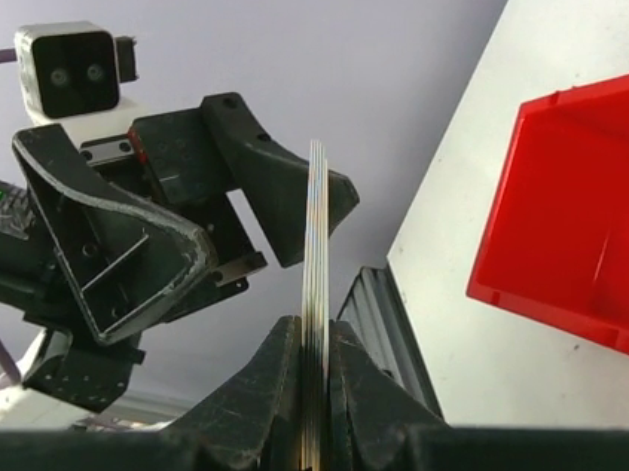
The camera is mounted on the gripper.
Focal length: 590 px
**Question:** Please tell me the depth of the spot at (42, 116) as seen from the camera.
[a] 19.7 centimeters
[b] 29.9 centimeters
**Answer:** b

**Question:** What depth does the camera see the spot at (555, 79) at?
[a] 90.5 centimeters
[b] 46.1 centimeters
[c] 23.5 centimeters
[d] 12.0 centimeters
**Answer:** b

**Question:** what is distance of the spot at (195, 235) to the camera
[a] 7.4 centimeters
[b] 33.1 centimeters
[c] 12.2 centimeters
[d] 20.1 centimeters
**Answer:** d

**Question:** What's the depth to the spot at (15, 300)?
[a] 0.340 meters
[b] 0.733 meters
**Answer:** a

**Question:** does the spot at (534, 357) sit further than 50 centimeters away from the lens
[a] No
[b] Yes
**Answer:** a

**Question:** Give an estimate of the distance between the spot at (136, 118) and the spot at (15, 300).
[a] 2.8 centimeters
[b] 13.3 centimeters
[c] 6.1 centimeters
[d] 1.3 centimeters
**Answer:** b

